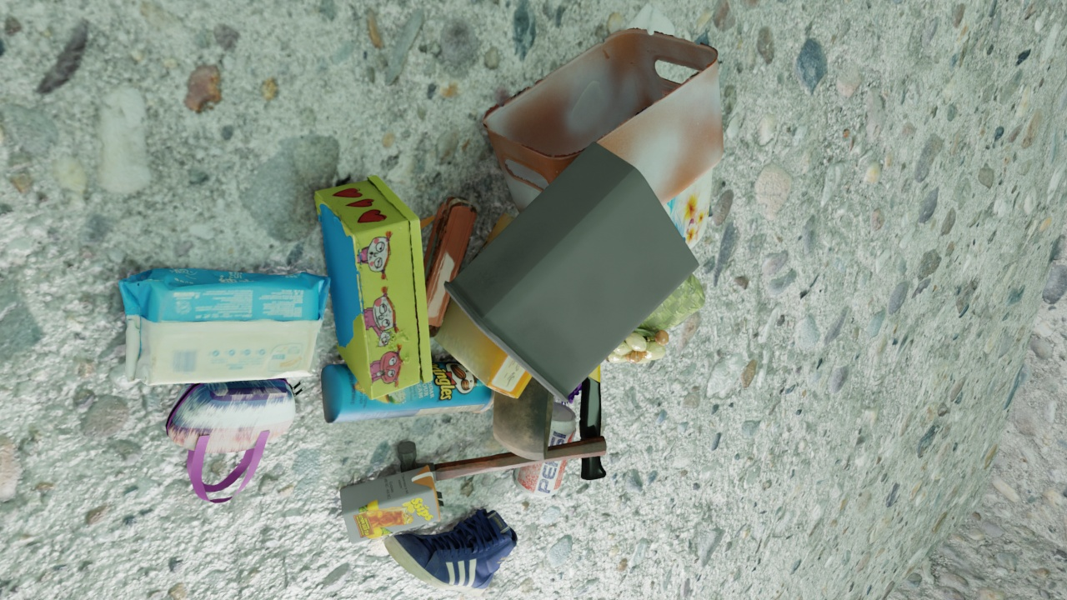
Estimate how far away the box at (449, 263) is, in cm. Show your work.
Edges: (468, 202), (429, 334)
Real size across the view ~ 17.3 cm
Size in the image = sqrt((468 - 429)**2 + (334 - 202)**2) = 138 px
Focal length ~ 760 px
Distance = focal length * real size / size in the image = 760 * 17.3 / 138 = 95.3 cm
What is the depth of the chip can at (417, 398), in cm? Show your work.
Edges: (323, 401), (491, 390)
Real size across the view ~ 21.7 cm
Size in the image = sqrt((491 - 323)**2 + (401 - 390)**2) = 168 px
Distance = focal length * real size / size in the image = 760 * 21.7 / 168 = 98.2 cm
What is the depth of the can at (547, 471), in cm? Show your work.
Edges: (574, 411), (527, 491)
Real size across the view ~ 14.4 cm
Size in the image = sqrt((574 - 527)**2 + (491 - 411)**2) = 93 px
Distance = focal length * real size / size in the image = 760 * 14.4 / 93 = 117.7 cm
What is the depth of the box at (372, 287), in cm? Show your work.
Edges: (357, 181), (391, 394)
Real size across the view ~ 24.1 cm
Size in the image = sqrt((391 - 357)**2 + (394 - 181)**2) = 216 px
Distance = focal length * real size / size in the image = 760 * 24.1 / 216 = 84.8 cm
